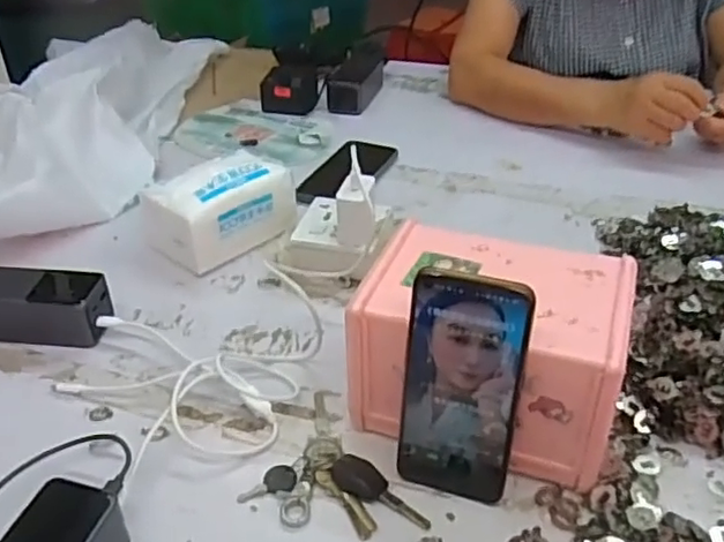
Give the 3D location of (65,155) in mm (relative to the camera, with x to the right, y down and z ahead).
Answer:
(-350, -137, 815)

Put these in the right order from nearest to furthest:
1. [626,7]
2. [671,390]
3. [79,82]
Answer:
[671,390], [79,82], [626,7]

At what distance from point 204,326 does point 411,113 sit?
0.530 m

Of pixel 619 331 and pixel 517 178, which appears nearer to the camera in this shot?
pixel 619 331

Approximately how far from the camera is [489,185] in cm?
87.4

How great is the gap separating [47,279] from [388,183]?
16.71 inches

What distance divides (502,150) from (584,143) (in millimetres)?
110

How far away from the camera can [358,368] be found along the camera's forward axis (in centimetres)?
50.9

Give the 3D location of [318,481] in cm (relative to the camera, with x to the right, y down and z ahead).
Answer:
(-3.1, 15.0, 50.0)

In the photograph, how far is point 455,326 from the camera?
0.449m

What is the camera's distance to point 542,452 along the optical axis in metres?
0.492

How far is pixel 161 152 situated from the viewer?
95.3cm

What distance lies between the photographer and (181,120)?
105.1 cm

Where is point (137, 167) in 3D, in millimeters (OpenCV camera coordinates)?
(-278, -128, 860)

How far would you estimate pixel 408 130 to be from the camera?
0.997 m

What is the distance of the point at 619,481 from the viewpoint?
1.631 ft

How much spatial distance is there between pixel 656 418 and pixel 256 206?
42.6 centimetres

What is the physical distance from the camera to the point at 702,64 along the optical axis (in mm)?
1111

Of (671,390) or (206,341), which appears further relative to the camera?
(206,341)

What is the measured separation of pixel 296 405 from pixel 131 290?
9.62 inches

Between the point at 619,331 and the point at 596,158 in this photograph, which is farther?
the point at 596,158

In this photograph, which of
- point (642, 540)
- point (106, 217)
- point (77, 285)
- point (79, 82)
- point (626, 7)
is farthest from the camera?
point (626, 7)

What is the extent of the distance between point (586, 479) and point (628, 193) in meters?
0.469
